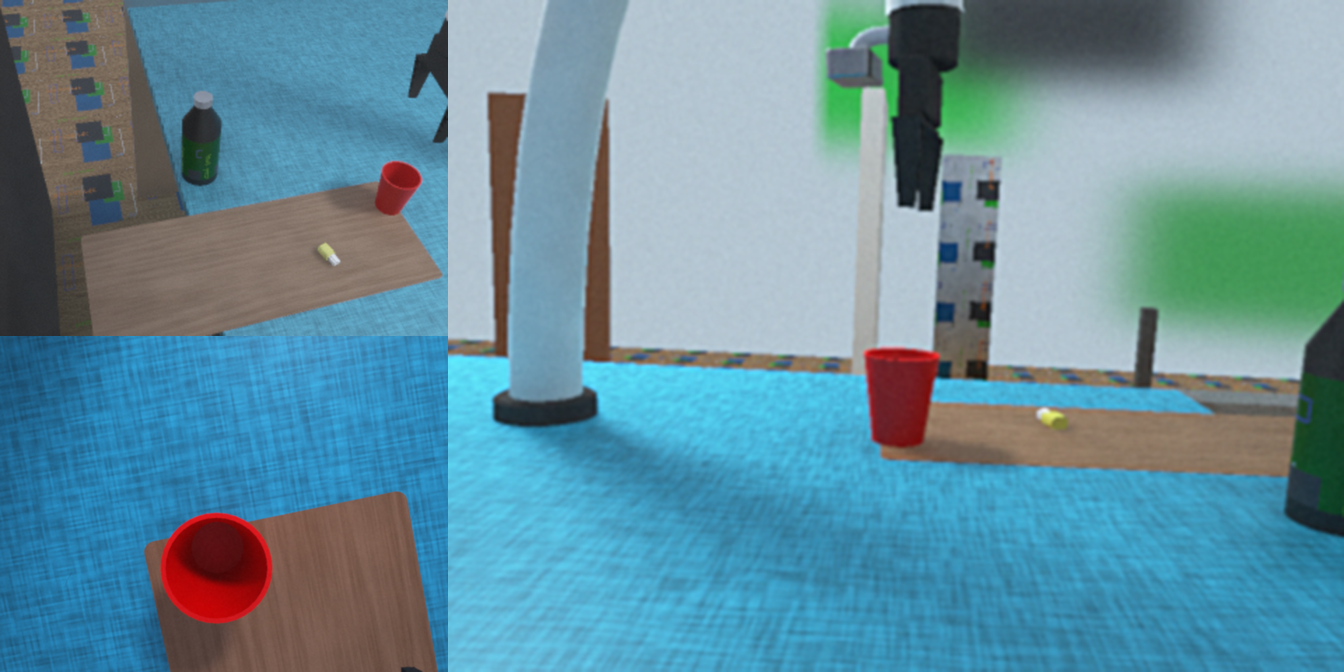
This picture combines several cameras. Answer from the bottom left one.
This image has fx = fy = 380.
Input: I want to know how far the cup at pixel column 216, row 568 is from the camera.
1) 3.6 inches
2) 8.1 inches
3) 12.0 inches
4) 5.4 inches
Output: 3) 12.0 inches
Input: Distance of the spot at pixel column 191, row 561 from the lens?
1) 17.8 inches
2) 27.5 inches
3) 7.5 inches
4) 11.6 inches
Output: 4) 11.6 inches
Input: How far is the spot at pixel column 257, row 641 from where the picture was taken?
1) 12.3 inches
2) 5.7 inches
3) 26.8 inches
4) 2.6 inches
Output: 1) 12.3 inches
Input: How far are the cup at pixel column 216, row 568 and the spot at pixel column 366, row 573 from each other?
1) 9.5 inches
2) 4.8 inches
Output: 2) 4.8 inches
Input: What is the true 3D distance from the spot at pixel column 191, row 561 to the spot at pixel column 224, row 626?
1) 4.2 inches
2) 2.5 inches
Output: 2) 2.5 inches
